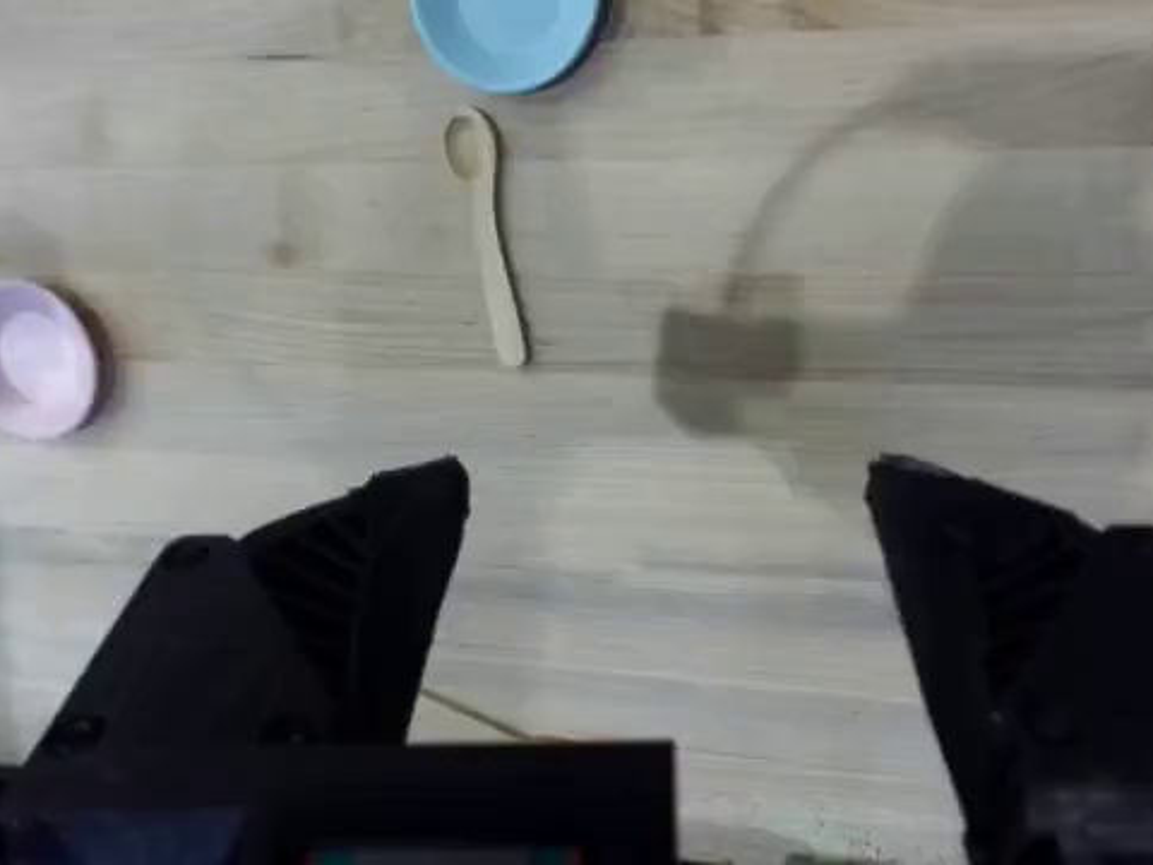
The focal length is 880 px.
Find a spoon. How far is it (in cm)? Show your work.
Position in the image: (486, 234)
Edges: (465, 109), (502, 361)
Apparent size = √((502 - 465)² + (361 - 109)²) = 255 px
True size ≈ 10.7 cm
Distance = focal length × true size / apparent size = 880 × 10.7 / 255 = 36.9 cm
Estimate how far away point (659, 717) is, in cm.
41.9
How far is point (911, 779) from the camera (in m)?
0.40
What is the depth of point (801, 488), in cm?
37.9
